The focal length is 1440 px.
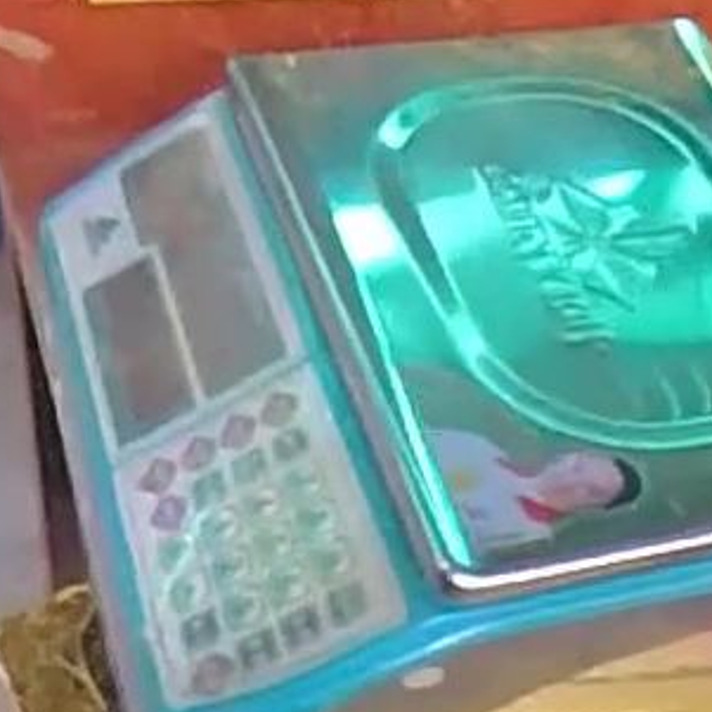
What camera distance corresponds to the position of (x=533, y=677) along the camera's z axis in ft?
1.66

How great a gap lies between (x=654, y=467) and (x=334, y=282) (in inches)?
5.85

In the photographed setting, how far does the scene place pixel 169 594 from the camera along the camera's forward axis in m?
0.50

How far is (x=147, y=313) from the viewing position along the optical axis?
587 mm

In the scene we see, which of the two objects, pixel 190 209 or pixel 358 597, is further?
pixel 190 209

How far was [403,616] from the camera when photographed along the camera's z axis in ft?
1.48

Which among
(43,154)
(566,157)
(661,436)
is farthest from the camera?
(43,154)

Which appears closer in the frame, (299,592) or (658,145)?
(299,592)

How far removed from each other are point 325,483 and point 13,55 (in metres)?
0.42

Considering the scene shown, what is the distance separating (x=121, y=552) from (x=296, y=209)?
0.15 meters

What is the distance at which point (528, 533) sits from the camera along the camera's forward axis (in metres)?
0.46

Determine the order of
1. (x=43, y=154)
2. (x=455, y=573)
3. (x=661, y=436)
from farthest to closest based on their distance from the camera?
(x=43, y=154)
(x=661, y=436)
(x=455, y=573)

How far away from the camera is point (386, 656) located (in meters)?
0.45

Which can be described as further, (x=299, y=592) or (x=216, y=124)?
(x=216, y=124)

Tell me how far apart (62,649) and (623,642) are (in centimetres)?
71.8

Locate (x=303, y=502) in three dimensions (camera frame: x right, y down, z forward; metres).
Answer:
(-0.018, 0.051, 0.498)

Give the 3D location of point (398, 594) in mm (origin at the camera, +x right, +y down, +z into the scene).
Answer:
(14, 77, 458)

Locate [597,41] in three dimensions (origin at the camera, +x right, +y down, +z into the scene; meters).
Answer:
(0.111, -0.144, 0.662)

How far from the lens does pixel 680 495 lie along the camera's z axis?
1.522ft

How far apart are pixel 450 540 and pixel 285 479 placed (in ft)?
0.25

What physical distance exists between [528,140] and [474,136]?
0.02 metres

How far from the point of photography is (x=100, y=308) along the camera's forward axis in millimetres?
611

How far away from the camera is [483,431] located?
0.49m
